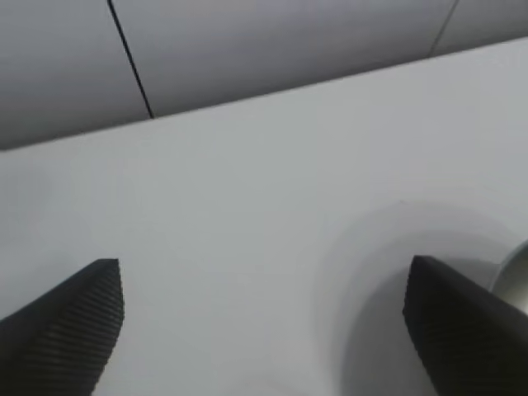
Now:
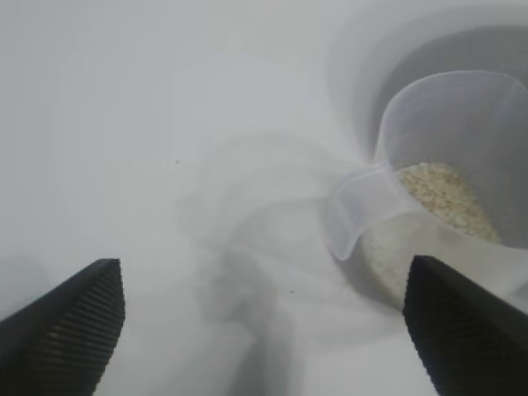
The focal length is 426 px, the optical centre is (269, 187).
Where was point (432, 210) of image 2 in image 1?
out of view
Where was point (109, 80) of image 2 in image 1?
[130, 307]
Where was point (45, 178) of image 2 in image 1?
out of view
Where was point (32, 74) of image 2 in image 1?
hidden
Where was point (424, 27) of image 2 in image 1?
[378, 253]
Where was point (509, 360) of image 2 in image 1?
on the gripper
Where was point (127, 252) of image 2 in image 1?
out of view
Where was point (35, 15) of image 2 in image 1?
[64, 224]
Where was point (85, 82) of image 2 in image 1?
hidden
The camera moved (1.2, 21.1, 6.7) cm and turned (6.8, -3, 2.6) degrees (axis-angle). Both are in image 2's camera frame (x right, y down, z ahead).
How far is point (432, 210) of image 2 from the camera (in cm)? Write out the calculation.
Same point in image 1: out of view, so can't triangulate
Estimated depth ~ 18.8 cm
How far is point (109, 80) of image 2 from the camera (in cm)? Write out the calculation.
Same point in image 1: (130, 307)
Lens distortion: small
Corrected for the turn = (130, 307) rotated by (-6.8, 3, -2.6) degrees = (156, 367)
Shift in y = 367 - 80 = 287 px
Pixels from centre = 367 - 187 = 180 px
Depth = (focal length * move down - pixels from centre * move ahead) / shift = (426 * 21.1 - 180 * 6.7) / 287 = (8988.6 - 1206) / 287 = 7782.6 / 287 = 27.1 cm
